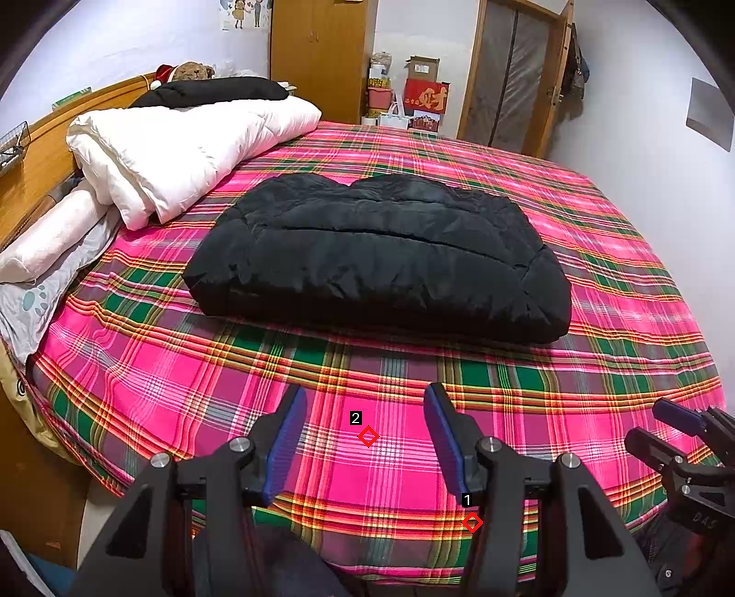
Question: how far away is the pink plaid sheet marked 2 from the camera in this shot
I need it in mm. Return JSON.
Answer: {"value_mm": 253}

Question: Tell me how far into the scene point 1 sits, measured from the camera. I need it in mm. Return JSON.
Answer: {"value_mm": 195}

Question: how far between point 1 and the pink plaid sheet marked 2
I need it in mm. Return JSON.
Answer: {"value_mm": 135}

